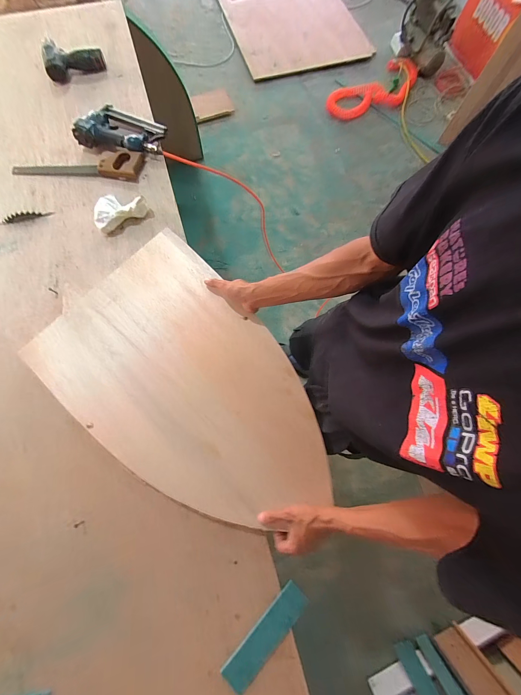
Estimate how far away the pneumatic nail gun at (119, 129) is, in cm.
84.9
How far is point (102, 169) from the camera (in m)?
0.82
